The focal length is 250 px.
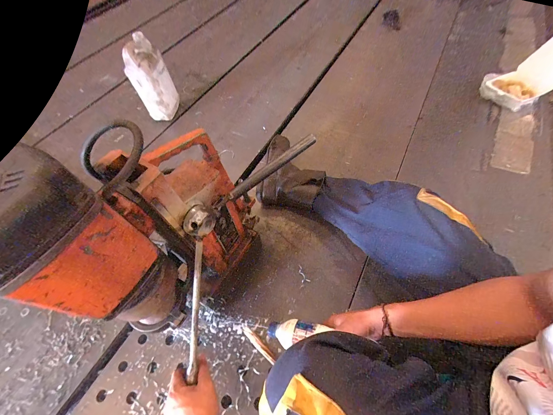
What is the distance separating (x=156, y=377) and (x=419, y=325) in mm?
613

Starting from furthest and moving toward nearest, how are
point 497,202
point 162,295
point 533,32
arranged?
1. point 533,32
2. point 497,202
3. point 162,295

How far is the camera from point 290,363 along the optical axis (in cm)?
24.8

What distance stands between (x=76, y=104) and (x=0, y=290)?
4.869 feet

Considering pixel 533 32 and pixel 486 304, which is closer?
pixel 486 304

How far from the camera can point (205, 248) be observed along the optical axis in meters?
0.54

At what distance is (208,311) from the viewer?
0.68m

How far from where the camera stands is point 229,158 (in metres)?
1.01

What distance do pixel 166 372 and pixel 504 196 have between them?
3.837 ft

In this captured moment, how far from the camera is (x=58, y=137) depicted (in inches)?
45.43

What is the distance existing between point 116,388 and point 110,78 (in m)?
1.41

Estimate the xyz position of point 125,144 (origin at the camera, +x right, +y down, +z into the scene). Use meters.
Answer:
(-0.673, -0.279, 1.103)

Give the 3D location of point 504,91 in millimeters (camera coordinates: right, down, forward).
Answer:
(948, -480, 1027)

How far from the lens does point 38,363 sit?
64.4 cm

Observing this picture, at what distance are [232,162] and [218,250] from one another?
1.686 ft

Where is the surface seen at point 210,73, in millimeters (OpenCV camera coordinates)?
(-365, -738, 1367)

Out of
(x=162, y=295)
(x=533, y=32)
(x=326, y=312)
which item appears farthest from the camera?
(x=533, y=32)

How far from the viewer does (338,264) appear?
2.386ft

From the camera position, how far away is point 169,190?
0.39m

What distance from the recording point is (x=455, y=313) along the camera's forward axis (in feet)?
1.31

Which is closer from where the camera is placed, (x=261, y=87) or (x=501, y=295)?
(x=501, y=295)

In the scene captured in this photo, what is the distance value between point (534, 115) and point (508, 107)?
108 millimetres

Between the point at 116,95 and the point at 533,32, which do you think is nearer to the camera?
the point at 116,95
